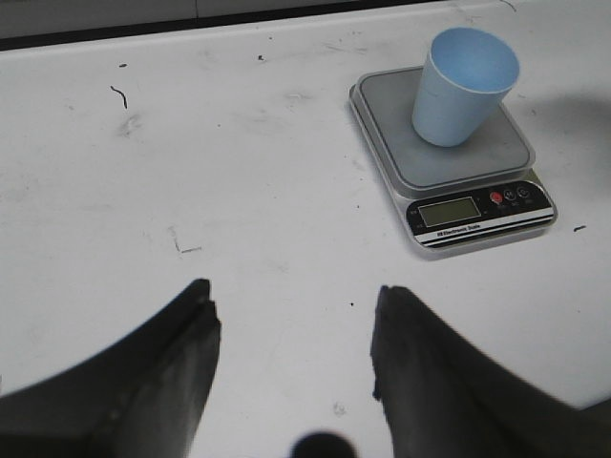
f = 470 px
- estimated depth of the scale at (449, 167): 42.7 centimetres
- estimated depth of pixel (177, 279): 38.6 centimetres
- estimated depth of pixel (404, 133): 44.1 centimetres
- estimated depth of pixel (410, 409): 9.6 centimetres
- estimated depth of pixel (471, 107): 37.8 centimetres
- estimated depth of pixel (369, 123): 45.2 centimetres
